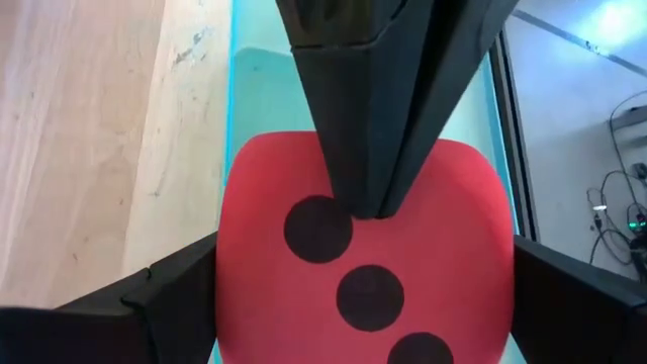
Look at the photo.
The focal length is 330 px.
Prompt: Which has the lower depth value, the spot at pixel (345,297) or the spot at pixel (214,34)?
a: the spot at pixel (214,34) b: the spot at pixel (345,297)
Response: b

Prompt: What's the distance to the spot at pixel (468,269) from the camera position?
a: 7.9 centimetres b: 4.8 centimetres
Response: a

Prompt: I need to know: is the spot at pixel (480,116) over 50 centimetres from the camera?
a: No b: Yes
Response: a

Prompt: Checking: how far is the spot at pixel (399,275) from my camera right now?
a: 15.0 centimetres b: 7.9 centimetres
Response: b

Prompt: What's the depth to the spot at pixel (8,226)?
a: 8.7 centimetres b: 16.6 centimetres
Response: b

